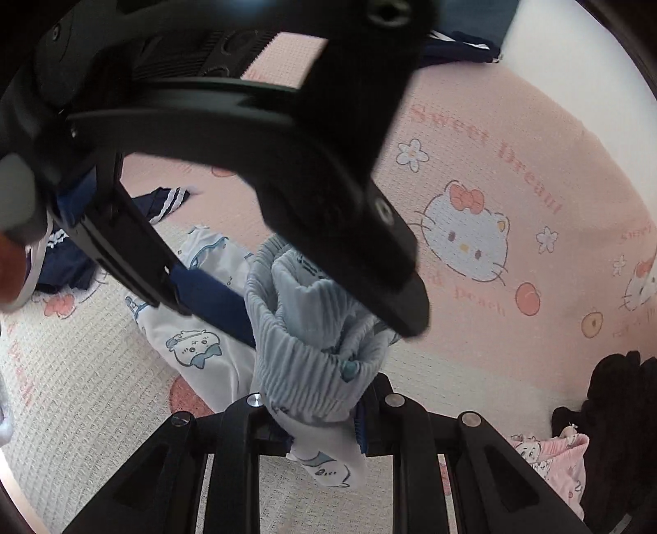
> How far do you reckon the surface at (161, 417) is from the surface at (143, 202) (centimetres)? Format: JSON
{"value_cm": 32.0}
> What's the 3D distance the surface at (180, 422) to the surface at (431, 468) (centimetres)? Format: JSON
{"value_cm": 7.6}
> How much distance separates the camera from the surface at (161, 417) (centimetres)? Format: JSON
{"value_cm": 15.3}
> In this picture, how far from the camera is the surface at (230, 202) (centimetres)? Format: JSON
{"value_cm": 38.9}
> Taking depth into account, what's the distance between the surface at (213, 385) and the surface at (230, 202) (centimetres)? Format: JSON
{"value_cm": 32.4}
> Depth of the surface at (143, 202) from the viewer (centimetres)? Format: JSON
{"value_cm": 31.1}
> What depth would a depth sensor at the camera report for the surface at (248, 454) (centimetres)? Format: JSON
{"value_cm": 5.5}
